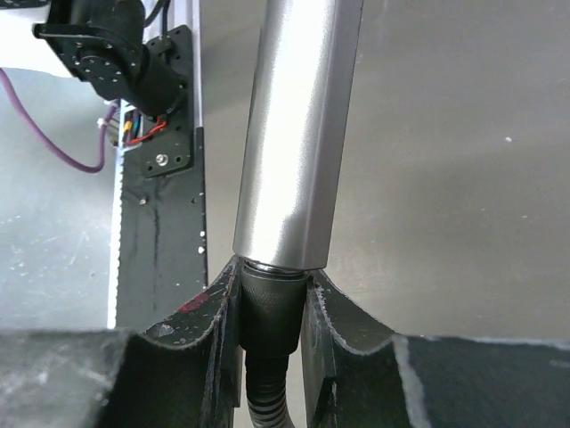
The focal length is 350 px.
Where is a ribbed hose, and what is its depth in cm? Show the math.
Pixel: (265, 374)
Edge pixels: (247, 393), (285, 390)
Size in the image = √((285 - 247)² + (393 - 390)²) = 38 px
True size ≈ 1.3 cm
Depth = focal length · true size / size in the image = 350 · 1.3 / 38 = 12.0 cm
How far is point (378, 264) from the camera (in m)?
0.291
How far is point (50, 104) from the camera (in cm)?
52.7
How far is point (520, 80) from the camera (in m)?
0.280
